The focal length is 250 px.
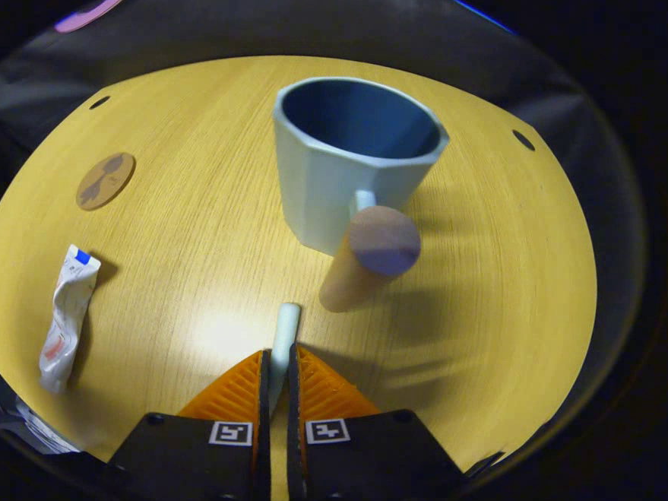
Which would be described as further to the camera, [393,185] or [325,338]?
[325,338]

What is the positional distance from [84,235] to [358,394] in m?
0.278

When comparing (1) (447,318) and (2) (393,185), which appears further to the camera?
(1) (447,318)

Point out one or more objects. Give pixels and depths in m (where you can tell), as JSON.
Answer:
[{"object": "wooden peg handle", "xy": [368, 261], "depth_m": 0.067}, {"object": "light blue cup", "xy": [339, 181], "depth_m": 0.094}, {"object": "toothbrush", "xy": [286, 325], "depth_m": 0.141}, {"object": "crumpled toothpaste tube", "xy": [68, 321]}, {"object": "round brown coaster", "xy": [105, 181], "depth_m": 0.162}, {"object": "yellow wooden table", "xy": [216, 226], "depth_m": 0.168}]

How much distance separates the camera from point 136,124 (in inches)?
8.01

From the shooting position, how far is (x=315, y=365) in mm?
119

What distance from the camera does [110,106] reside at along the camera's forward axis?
22.1cm

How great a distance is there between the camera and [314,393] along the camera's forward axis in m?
0.095

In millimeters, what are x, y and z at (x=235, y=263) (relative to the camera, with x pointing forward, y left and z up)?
(160, 68, -10)

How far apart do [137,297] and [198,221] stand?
0.086m

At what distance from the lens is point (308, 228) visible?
0.144m

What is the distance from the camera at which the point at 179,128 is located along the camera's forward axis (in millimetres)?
205

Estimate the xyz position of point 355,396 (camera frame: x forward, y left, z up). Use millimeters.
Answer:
(93, -14, -74)

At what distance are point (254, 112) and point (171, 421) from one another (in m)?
0.303

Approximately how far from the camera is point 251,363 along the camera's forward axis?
11.8 centimetres

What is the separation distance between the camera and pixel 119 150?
0.184 metres

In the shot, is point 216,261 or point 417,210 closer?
point 216,261

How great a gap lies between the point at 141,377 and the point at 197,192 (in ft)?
0.593
